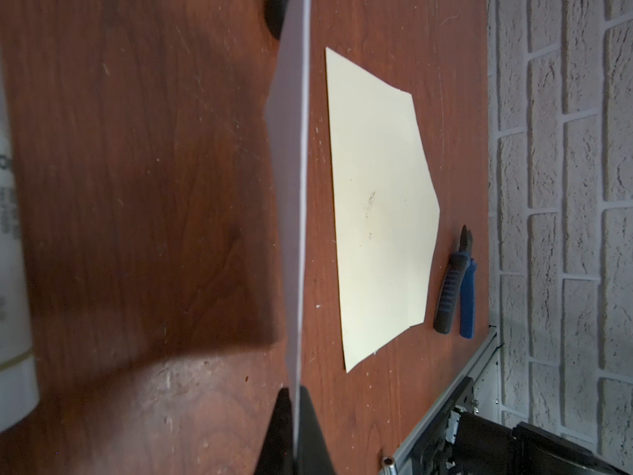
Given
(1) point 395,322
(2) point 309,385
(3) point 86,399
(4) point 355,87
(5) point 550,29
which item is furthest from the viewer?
(5) point 550,29

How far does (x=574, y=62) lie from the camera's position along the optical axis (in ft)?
1.667

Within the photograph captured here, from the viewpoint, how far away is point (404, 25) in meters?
0.287

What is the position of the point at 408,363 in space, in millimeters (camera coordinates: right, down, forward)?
(96, 125, 287)

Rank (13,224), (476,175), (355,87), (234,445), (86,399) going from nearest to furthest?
(13,224), (86,399), (234,445), (355,87), (476,175)

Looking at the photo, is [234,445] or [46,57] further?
[234,445]

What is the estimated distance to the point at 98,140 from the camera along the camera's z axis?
94 mm

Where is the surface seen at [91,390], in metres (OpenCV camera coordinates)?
(-0.083, 0.052, 0.089)

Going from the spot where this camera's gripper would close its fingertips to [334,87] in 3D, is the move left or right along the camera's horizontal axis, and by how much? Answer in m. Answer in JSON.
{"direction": "right", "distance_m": 0.021}

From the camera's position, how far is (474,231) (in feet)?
1.557

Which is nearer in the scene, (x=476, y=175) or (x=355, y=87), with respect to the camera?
(x=355, y=87)

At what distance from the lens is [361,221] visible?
0.722ft

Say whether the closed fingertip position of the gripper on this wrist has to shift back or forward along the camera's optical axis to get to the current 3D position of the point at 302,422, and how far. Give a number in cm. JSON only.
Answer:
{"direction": "back", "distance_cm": 1.8}

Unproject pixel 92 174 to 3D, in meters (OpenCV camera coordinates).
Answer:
(-0.082, -0.022, 0.092)

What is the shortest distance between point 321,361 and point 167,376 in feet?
0.340

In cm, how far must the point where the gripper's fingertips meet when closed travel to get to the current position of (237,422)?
6.4

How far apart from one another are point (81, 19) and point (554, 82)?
689 millimetres

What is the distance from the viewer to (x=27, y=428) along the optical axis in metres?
0.076

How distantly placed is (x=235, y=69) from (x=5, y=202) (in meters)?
0.112

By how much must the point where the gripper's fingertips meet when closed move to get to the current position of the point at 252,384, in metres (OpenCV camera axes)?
(-0.026, 0.021, 0.049)

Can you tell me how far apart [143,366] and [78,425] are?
25 millimetres

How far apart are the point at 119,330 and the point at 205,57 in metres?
0.120

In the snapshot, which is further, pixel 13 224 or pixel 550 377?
pixel 550 377

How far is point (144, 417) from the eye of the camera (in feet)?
0.332

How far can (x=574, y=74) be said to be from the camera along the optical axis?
508mm

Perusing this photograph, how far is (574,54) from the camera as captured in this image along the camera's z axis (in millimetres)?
508

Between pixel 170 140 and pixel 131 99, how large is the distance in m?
0.019
